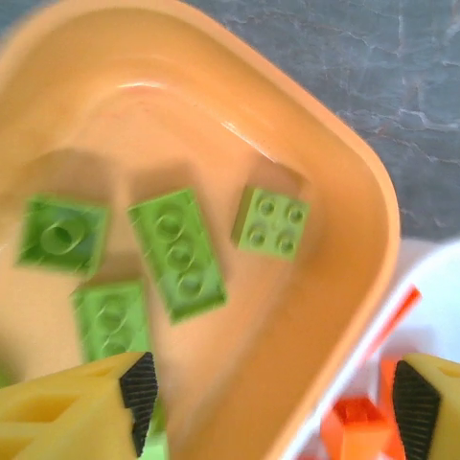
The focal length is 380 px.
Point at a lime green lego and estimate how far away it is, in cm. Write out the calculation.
Location: (169, 224)
Endpoints: (159, 197), (199, 312)
Size in the image = √((199 - 159)² + (312 - 197)²) = 122 px
Real size ≈ 6.2 cm
Distance = focal length × real size / size in the image = 380 × 6.2 / 122 = 19.3 cm
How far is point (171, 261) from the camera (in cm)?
19.0
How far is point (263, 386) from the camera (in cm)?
19.2
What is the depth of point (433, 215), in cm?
24.6
